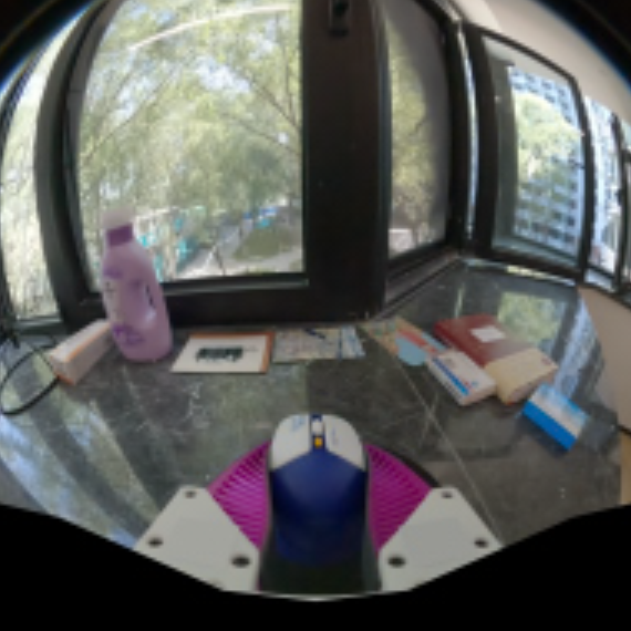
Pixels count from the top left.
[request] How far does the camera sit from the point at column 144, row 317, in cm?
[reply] 43.0 cm
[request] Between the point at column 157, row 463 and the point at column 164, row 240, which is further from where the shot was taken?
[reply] the point at column 164, row 240
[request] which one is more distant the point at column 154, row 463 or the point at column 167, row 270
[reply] the point at column 167, row 270
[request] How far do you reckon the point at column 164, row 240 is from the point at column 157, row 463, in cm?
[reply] 43.6 cm
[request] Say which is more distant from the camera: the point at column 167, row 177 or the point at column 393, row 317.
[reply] the point at column 393, row 317
